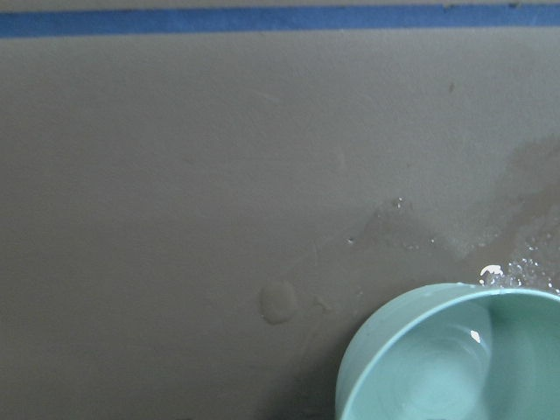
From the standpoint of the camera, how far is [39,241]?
0.537ft

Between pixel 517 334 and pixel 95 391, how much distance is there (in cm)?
18.6

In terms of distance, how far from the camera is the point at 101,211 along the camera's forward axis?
165 mm

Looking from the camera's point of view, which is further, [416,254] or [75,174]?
[416,254]

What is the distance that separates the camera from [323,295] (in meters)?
0.18

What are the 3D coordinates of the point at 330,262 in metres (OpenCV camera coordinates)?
(0.022, 0.022, 0.179)

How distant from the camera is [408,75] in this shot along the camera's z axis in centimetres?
17.4

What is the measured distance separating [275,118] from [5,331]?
0.463ft

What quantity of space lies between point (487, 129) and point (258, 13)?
0.11 meters

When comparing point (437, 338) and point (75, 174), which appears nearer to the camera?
point (75, 174)

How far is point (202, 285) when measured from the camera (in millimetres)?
173

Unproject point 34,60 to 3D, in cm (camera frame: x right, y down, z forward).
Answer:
(-9.5, -5.9, 15.6)

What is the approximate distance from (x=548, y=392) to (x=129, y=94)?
21.7 centimetres

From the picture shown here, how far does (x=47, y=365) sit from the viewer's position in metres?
0.17

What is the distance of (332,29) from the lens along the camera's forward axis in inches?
6.61

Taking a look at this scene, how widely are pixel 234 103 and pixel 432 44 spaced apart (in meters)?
0.09

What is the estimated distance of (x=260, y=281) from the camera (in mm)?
176

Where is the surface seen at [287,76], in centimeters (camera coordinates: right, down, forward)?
(0.3, -5.6, 16.8)

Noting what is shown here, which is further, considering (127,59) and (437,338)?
(437,338)

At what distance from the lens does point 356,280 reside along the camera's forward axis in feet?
0.59
